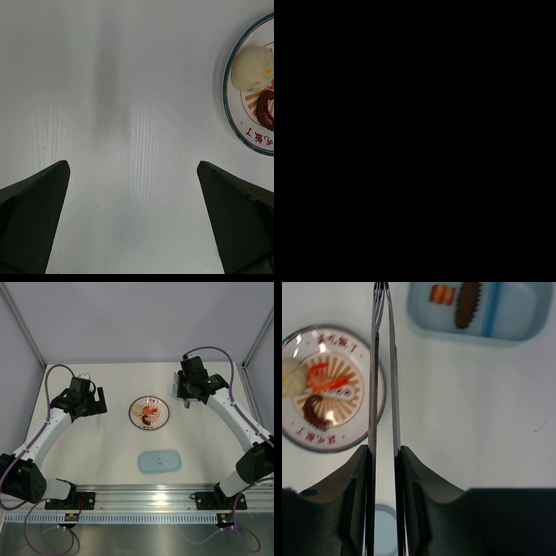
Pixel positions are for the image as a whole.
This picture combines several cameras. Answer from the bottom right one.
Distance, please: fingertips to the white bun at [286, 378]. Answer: The fingertips are 24.6 centimeters from the white bun at [286, 378].
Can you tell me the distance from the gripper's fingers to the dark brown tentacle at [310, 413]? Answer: The fingertips are 25.4 centimeters from the dark brown tentacle at [310, 413].
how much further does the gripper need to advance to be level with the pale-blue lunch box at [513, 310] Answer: Close to 25.2 centimeters.
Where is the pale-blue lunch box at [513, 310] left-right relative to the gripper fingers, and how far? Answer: It comes to 18.9 centimeters right.
